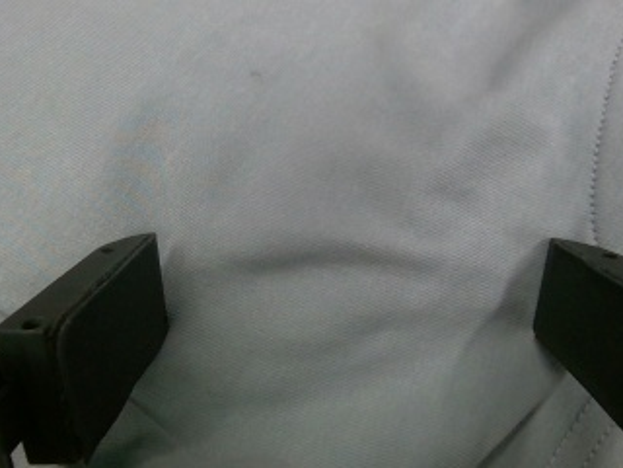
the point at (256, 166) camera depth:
0.136 m
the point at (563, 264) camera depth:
0.093 m
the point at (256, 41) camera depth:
0.145 m
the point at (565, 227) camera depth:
0.132 m
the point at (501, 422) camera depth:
0.110 m
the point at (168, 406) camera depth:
0.115 m
